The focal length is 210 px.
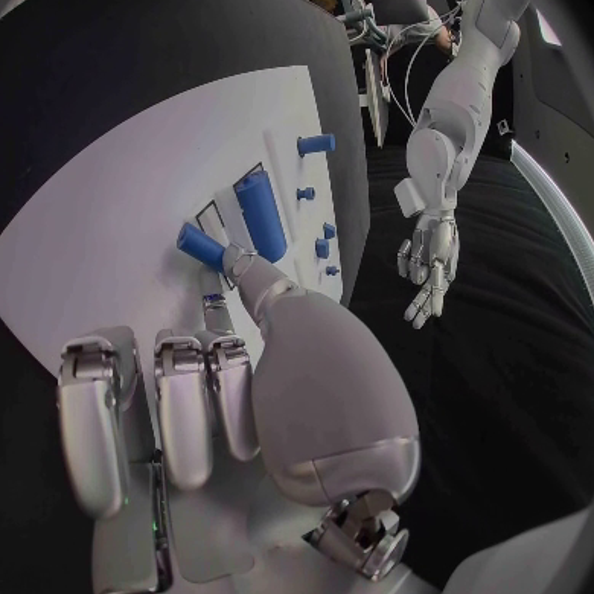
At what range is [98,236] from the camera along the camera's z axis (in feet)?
0.244

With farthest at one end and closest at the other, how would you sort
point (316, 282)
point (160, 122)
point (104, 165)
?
1. point (316, 282)
2. point (160, 122)
3. point (104, 165)

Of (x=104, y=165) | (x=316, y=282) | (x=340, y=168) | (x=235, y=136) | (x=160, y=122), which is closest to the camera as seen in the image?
(x=104, y=165)

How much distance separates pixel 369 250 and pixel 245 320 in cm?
109.4

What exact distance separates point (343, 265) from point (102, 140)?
480mm

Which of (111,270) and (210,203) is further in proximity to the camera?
(210,203)

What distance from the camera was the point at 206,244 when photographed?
0.387 ft

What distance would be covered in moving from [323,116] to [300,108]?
103 mm

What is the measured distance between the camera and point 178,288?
0.412 ft

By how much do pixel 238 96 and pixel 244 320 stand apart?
0.555ft

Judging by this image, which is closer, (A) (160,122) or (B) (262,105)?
(A) (160,122)

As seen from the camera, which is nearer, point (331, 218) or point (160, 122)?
point (160, 122)

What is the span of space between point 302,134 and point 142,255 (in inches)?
9.11

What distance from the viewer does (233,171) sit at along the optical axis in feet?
0.510

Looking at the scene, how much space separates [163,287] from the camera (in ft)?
0.378

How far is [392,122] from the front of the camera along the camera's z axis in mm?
2012

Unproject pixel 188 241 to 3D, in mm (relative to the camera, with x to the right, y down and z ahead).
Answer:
(-66, -28, 111)

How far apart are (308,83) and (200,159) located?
9.34 inches

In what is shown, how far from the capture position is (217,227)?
5.51 inches

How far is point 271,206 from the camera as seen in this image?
0.512ft

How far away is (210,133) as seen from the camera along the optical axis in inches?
5.13

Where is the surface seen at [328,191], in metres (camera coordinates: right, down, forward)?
(0.057, -0.148, 0.341)

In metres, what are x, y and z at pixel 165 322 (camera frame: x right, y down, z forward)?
(-0.088, 0.013, 0.118)
